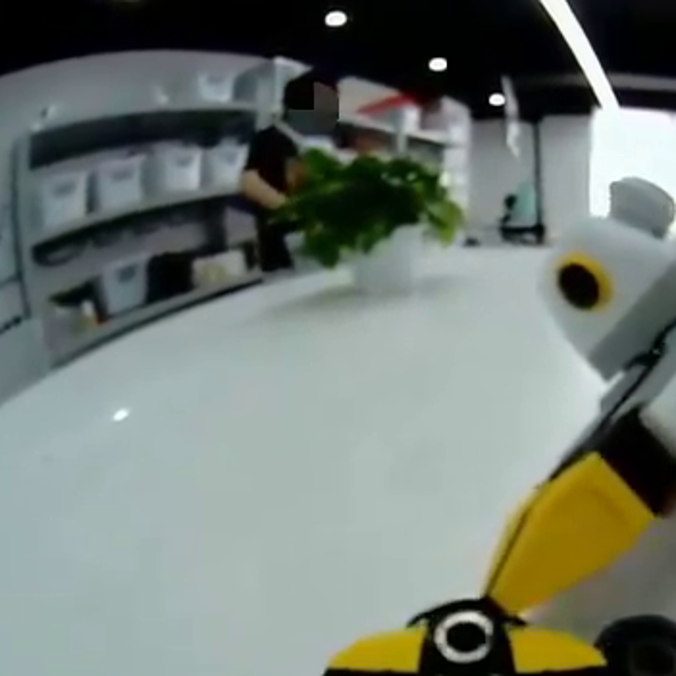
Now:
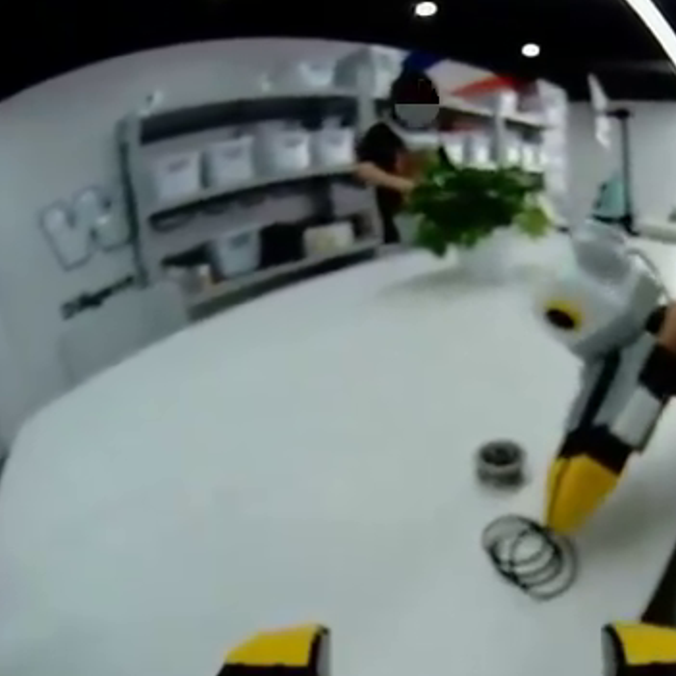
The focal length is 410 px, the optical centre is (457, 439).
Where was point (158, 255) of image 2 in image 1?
[45, 292]
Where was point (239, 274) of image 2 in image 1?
[126, 311]
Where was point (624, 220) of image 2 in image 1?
[537, 229]
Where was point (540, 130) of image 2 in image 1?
[443, 147]
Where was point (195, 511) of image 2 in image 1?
out of view
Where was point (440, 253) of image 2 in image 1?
[331, 264]
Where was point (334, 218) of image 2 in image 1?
[225, 247]
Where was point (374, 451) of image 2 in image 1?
[200, 604]
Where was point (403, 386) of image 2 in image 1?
[261, 452]
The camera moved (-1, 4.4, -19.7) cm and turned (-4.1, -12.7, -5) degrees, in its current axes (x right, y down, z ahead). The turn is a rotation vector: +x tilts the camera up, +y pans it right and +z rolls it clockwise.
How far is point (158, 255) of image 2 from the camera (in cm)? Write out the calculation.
In image 1: (45, 292)
Lens distortion: too large to triangulate
Estimated depth: about 178.0 cm
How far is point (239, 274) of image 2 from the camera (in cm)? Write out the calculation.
In image 1: (126, 311)
Lens distortion: too large to triangulate
Estimated depth: about 197.8 cm
